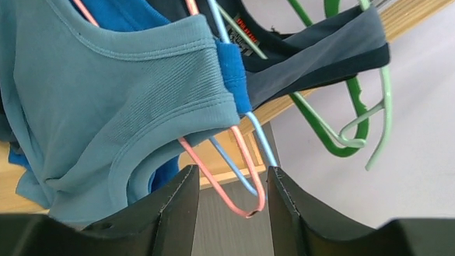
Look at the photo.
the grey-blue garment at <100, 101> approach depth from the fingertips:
9.2 cm
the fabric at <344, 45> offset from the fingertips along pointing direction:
14.5 cm
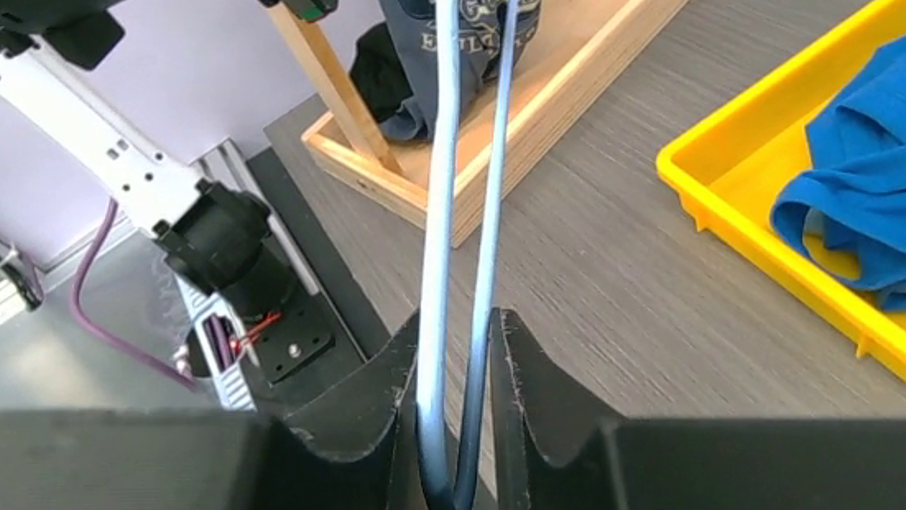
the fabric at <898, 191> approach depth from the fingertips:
19.7 cm
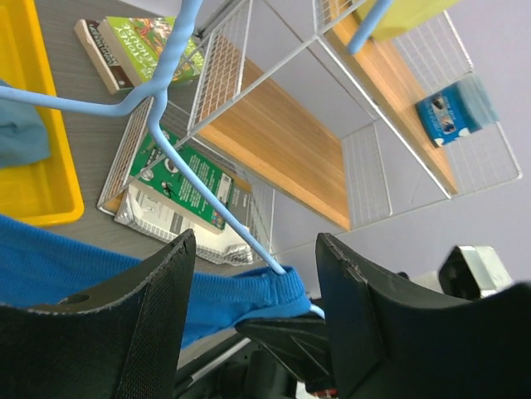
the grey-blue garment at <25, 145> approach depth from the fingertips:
23.7 cm
